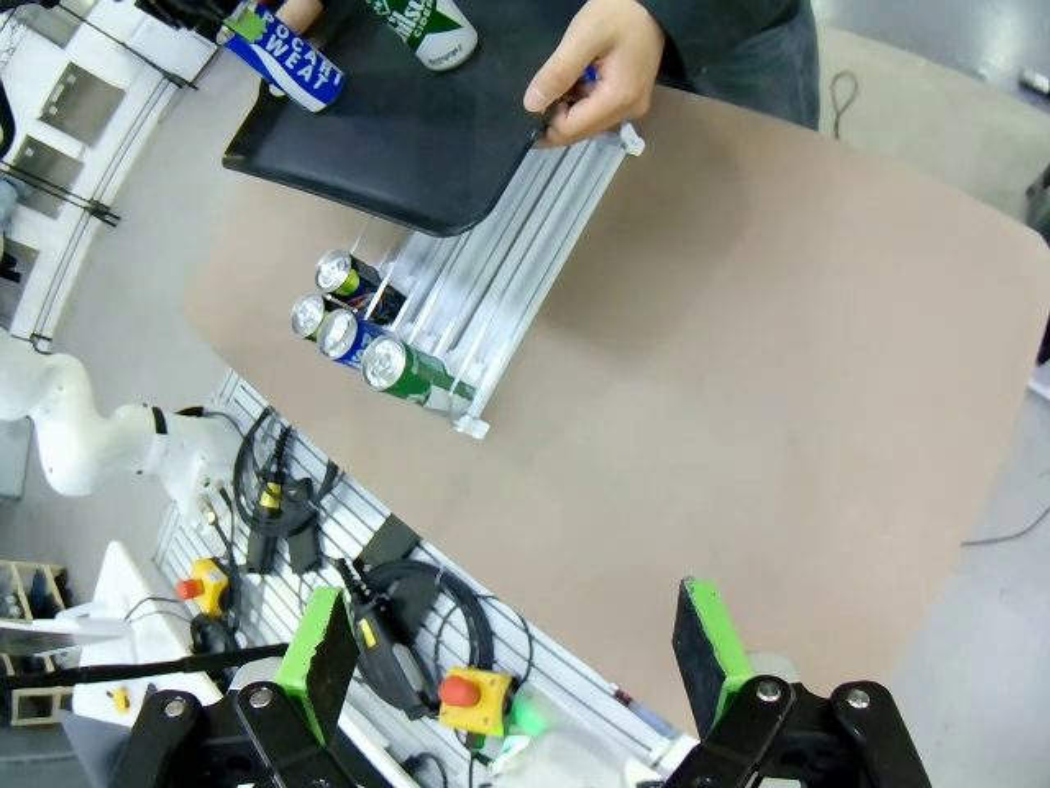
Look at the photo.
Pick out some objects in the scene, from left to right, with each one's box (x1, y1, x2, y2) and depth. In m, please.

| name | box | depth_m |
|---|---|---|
| blue soda can | [220, 3, 346, 113] | 0.445 |
| green soda can | [292, 294, 335, 341] | 0.614 |
| black soda can | [315, 250, 405, 325] | 0.605 |
| blue soda can | [317, 309, 386, 369] | 0.560 |
| green soda can | [361, 335, 476, 410] | 0.527 |

